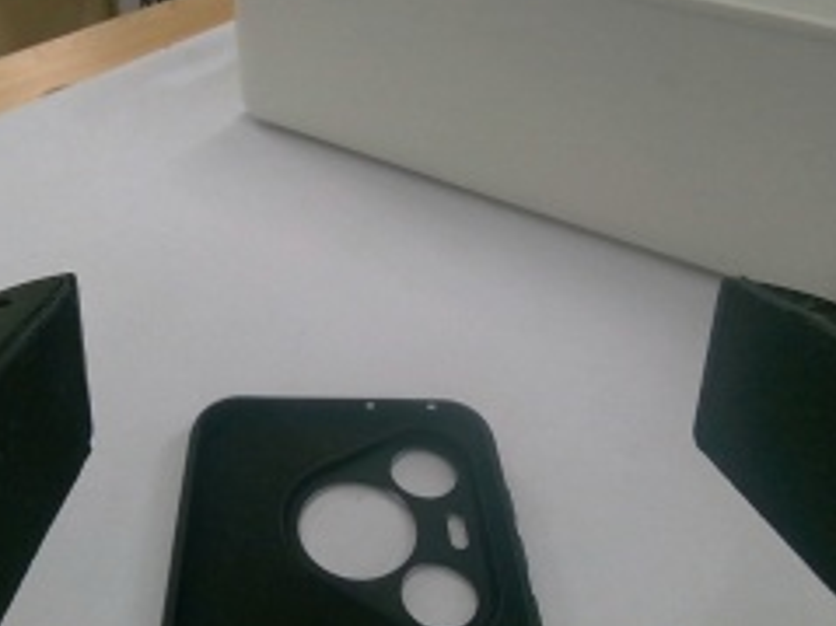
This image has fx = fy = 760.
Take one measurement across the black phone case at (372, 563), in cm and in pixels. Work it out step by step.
True size ≈ 8.1 cm
Opposite edges: (176, 563), (522, 563)
Size in pixels = 522 − 176 = 346 px
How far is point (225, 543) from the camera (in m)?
0.179
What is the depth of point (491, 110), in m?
0.285
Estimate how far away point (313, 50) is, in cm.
31.2
